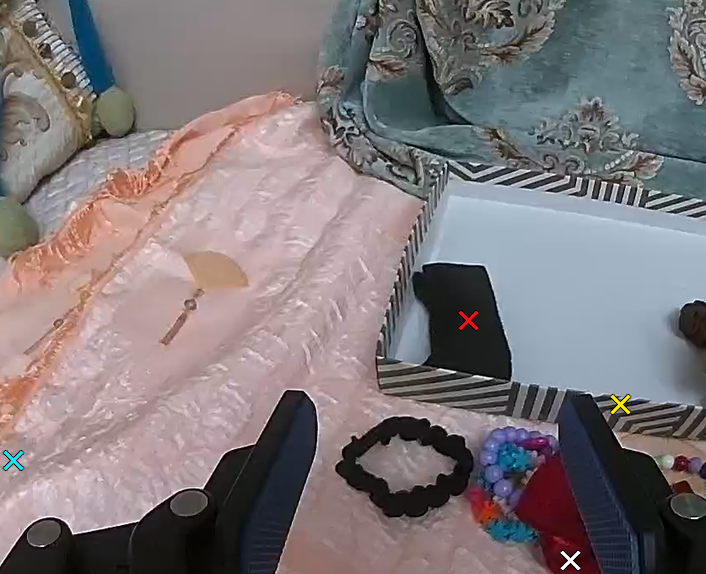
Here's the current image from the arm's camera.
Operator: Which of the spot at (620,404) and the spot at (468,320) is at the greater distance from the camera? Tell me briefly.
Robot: It's the spot at (468,320).
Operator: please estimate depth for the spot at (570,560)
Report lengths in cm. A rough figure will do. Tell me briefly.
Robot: Close to 20 centimeters.
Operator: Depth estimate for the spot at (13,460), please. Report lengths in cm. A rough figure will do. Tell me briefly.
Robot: 29 centimeters.
